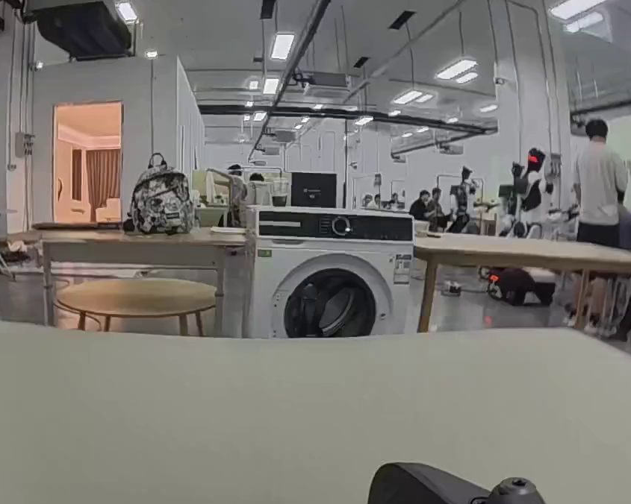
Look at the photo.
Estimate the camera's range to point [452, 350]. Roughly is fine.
1.0 meters.
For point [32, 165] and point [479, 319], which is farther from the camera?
Point [32, 165].
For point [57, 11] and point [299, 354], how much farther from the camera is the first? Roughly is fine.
3.1 meters.
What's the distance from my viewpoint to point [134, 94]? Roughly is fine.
5.7 meters.
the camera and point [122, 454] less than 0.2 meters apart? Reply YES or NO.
NO.
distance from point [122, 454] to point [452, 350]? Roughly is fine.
0.8 meters.
